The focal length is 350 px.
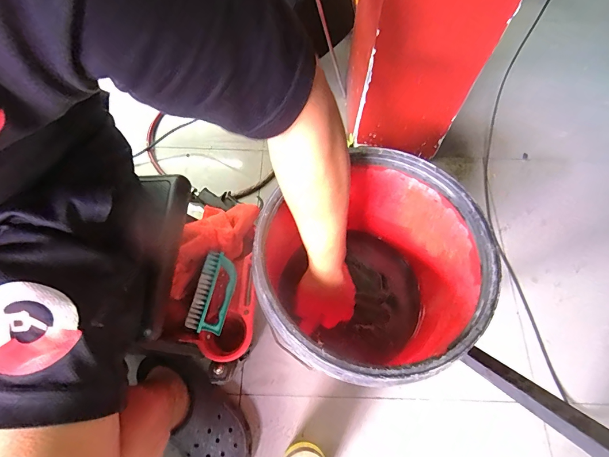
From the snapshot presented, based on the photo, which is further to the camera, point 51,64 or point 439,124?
point 439,124

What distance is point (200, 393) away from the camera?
0.657 metres

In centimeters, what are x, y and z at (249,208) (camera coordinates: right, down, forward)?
(-10.9, -4.1, 68.9)

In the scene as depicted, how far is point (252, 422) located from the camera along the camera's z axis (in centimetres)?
68.1

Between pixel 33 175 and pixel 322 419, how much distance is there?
0.629m

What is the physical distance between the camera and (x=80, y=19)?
0.493 ft

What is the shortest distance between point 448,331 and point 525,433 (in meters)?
0.369

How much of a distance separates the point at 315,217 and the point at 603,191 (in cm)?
94.2

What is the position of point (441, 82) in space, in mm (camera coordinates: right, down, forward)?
(282, -301, 715)

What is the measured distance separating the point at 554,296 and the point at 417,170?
1.885 ft

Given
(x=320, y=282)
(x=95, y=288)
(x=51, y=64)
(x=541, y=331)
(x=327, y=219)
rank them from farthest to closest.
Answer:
(x=541, y=331) > (x=320, y=282) > (x=327, y=219) > (x=95, y=288) > (x=51, y=64)

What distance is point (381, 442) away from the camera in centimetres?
71.0

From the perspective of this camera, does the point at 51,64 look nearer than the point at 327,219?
Yes

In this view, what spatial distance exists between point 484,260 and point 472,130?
0.677 m

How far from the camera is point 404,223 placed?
62.2cm

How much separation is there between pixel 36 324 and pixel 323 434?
574 mm

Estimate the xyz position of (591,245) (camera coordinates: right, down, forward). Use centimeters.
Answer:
(71.3, 4.2, 86.4)

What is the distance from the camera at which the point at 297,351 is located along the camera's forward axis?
1.323ft

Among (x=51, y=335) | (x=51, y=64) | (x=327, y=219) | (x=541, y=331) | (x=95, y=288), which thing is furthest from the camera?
(x=541, y=331)

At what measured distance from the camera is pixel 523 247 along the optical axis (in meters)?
0.874

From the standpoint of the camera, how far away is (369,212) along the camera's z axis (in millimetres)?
656

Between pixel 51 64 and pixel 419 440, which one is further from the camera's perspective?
pixel 419 440

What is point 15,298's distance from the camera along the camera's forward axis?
0.277 metres
